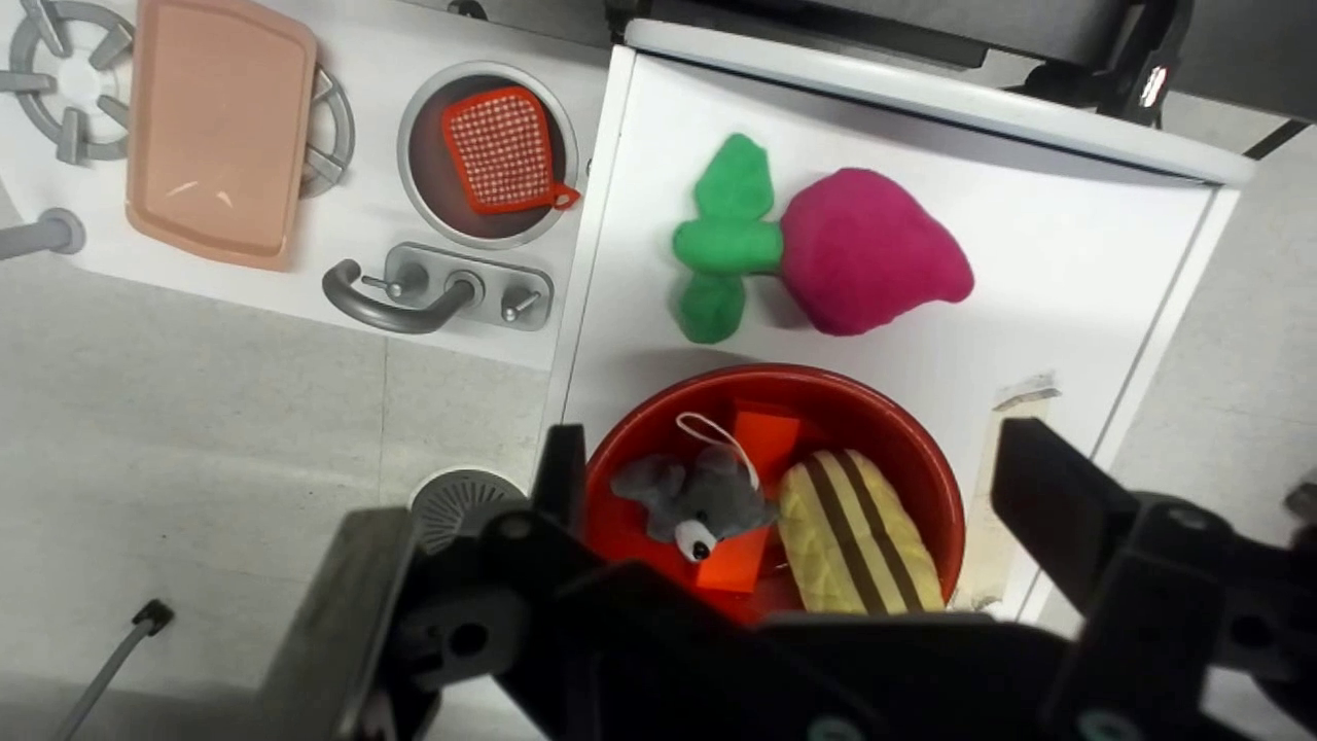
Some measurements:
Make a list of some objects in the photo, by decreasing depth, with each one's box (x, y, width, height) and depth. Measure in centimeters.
1. gray toy faucet: [0, 209, 85, 51], 71.0 cm
2. orange block: [696, 401, 104, 193], 32.4 cm
3. red bowl: [584, 364, 381, 261], 31.0 cm
4. gray plush toy: [610, 446, 168, 116], 30.5 cm
5. yellow striped plush toy: [778, 451, 166, 164], 29.6 cm
6. pink plush beet: [780, 169, 194, 167], 27.2 cm

